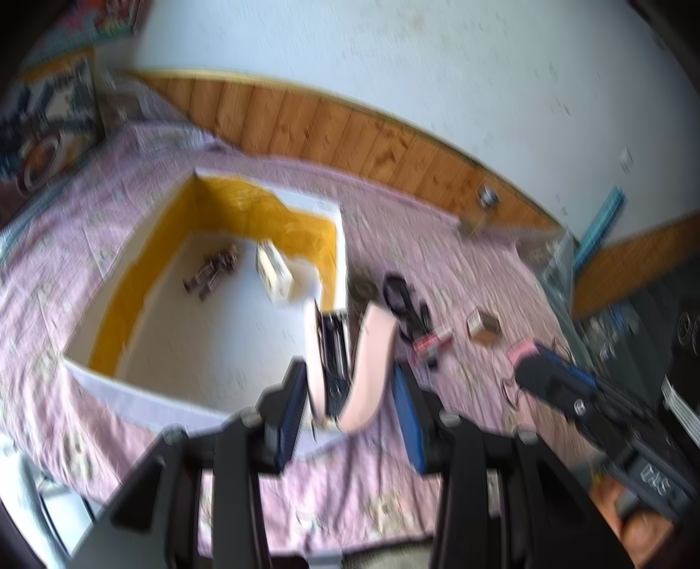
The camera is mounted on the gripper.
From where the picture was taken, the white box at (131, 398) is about 13.0 centimetres away.
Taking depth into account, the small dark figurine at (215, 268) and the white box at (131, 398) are 25.2 centimetres apart.
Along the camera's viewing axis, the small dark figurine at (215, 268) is 35.2 centimetres out.
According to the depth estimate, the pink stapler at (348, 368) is 11.2 centimetres from the camera.
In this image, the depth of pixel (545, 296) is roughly 77.6 centimetres.
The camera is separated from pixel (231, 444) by 6.4 centimetres.
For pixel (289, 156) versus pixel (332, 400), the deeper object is pixel (289, 156).
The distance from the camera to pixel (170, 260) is 31.5 centimetres.
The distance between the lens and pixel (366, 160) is 70.1 centimetres.
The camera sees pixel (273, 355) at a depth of 31.3 centimetres.
